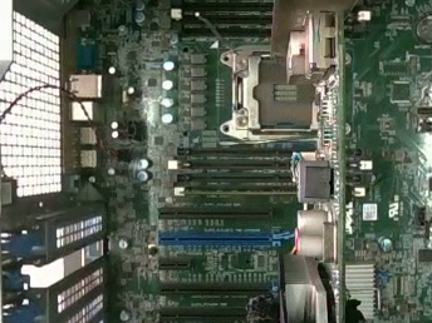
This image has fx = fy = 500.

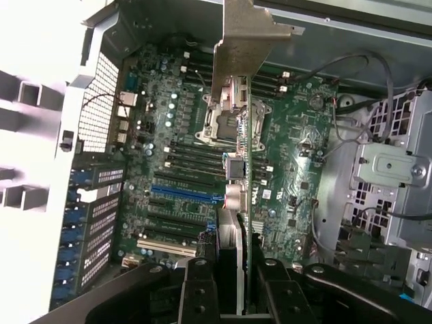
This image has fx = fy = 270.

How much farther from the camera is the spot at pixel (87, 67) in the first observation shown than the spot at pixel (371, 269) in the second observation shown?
7.4 cm
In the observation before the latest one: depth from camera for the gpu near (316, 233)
approx. 13.9 cm
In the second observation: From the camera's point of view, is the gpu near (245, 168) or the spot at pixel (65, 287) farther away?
the spot at pixel (65, 287)
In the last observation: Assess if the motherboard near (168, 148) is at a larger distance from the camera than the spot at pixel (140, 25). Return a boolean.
true
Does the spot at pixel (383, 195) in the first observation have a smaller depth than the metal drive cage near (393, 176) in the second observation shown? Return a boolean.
false
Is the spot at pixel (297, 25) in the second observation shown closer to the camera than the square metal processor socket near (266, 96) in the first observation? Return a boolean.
true
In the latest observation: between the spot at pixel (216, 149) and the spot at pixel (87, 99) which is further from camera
the spot at pixel (216, 149)
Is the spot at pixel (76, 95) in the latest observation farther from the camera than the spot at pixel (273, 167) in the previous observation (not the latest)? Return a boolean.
false
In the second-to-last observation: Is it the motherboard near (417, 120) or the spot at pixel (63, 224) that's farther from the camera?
the motherboard near (417, 120)
